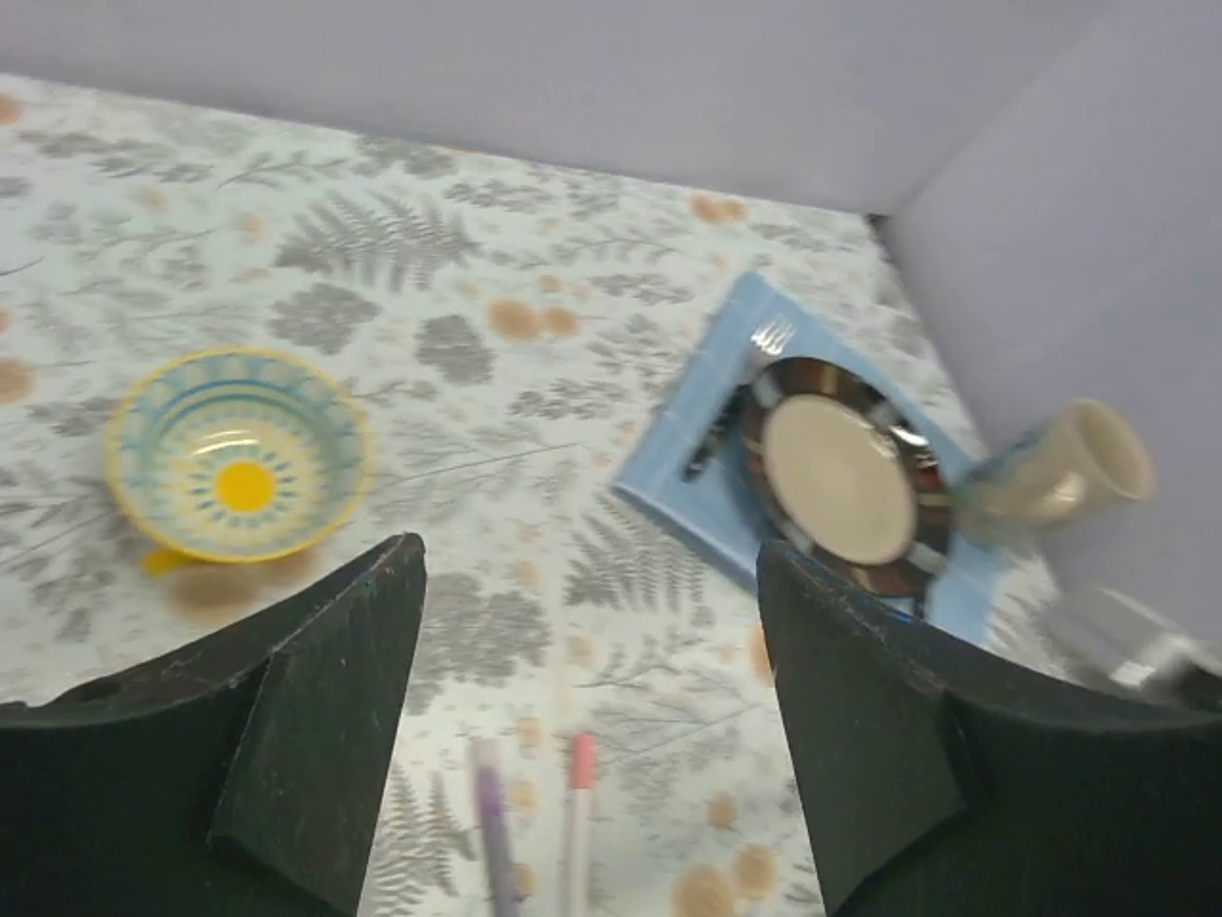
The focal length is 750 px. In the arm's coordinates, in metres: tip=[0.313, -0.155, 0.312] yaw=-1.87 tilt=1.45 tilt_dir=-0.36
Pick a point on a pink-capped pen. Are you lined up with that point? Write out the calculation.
Pink-capped pen: pixel (583, 744)
Spot straight below the gripper: (331, 779)
Gap right in the image: about 0.137 m
Gap up in the image: about 0.030 m
Image right, in the arm's axes = (cos(yaw), sin(yaw)) = (cos(-1.87), sin(-1.87)) = (-0.295, -0.956)
Image up, in the arm's axes = (-sin(yaw), cos(yaw)) = (0.956, -0.295)
Move = gap right * image right + gap up * image up = 0.137 * (-0.295, -0.956) + 0.030 * (0.956, -0.295) = (-0.012, -0.140) m
Target = tip + move = (0.313, -0.155) + (-0.012, -0.140) = (0.301, -0.295) m
Length of the move = sqrt((-0.012)^2 + (-0.140)^2) = 0.141 m
Lined up (within 0.02 m)? 0.141 >= 0.02, so no
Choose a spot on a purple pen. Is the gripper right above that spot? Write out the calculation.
Purple pen: pixel (489, 803)
Spot straight below the gripper: (331, 779)
Gap right in the image: about 0.084 m
Gap up in the image: about -0.005 m
Image right, in the arm's axes = (cos(yaw), sin(yaw)) = (cos(-1.87), sin(-1.87)) = (-0.295, -0.956)
Image up, in the arm's axes = (-sin(yaw), cos(yaw)) = (0.956, -0.295)
Move = gap right * image right + gap up * image up = 0.084 * (-0.295, -0.956) + (-0.005) * (0.956, -0.295) = (-0.030, -0.079) m
Target = tip + move = (0.313, -0.155) + (-0.030, -0.079) = (0.283, -0.234) m
Length of the move = sqrt((-0.030)^2 + (-0.079)^2) = 0.085 m
Lined up (within 0.02 m)? 0.085 >= 0.02, so no
